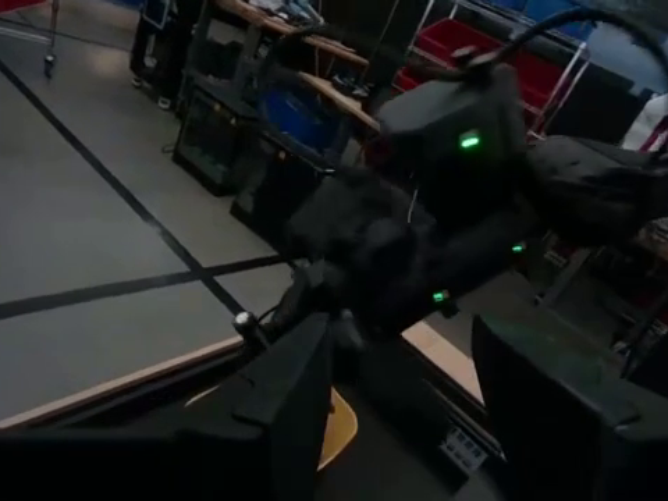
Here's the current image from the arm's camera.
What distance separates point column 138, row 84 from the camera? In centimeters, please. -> About 393.2 centimeters.
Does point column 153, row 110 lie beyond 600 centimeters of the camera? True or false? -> False.
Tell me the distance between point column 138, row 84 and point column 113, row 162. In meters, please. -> About 1.603 meters.
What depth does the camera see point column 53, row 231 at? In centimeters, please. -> About 196.4 centimeters.
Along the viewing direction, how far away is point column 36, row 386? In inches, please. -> About 53.1 inches.
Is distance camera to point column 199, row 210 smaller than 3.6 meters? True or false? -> True.
